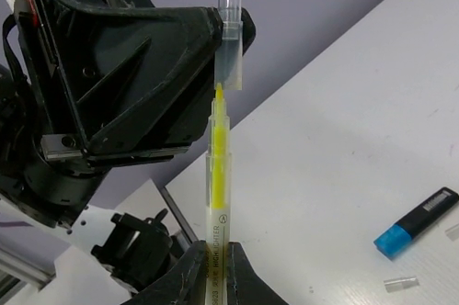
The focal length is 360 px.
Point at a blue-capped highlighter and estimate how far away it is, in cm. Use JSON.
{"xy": [395, 240], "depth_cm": 40.2}
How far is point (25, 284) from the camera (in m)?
0.770
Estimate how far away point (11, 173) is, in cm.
25.7
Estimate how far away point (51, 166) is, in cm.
23.5
